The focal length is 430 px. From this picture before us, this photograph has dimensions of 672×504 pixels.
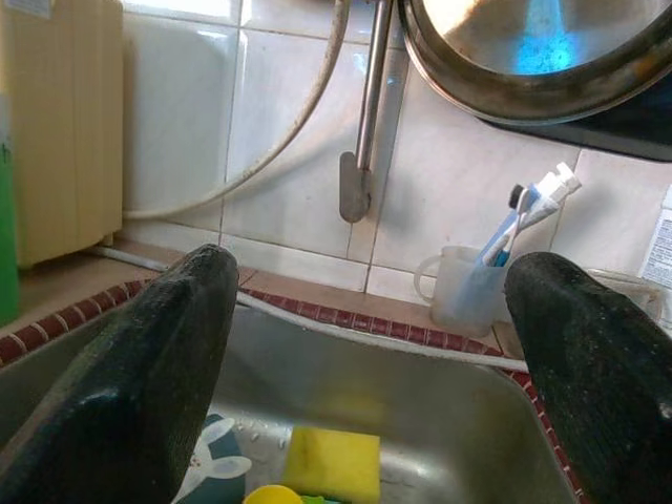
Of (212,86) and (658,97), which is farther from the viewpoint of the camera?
(212,86)

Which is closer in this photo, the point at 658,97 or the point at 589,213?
the point at 658,97

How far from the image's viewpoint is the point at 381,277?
0.500m

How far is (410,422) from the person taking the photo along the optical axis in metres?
0.428

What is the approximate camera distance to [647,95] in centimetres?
37.0

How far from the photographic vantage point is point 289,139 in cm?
43.7

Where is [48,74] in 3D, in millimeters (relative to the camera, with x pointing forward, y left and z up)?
(362, 246, 148)

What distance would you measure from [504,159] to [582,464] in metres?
0.422

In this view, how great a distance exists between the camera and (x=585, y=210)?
0.447 meters

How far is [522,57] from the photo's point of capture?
0.358 m

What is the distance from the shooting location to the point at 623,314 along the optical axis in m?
0.069

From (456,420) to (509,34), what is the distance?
1.162ft

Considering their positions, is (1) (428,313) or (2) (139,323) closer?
(2) (139,323)

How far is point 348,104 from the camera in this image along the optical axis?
0.462 metres

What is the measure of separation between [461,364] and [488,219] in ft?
0.536

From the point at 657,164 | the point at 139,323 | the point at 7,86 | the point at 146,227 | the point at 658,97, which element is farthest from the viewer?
the point at 146,227

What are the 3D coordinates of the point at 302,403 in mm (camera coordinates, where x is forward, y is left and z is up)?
(448, 35, -166)

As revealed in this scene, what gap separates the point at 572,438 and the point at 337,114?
0.433 m

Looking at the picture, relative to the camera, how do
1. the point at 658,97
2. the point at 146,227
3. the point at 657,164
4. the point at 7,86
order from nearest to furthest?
the point at 7,86, the point at 658,97, the point at 657,164, the point at 146,227

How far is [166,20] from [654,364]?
0.551m

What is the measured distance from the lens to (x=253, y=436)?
0.441 metres

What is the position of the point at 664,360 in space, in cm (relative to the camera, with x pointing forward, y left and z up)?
(6.0, -4.7, -1.6)

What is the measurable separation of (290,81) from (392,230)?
20.1 cm
